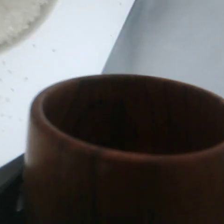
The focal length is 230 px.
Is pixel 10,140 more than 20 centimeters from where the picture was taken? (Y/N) Y.
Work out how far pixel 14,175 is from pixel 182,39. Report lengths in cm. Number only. 38.0
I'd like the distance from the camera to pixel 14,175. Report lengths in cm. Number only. 8.2
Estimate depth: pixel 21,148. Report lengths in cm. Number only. 36.5
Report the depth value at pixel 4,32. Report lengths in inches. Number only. 6.4
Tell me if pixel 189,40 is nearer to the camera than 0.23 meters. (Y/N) N.
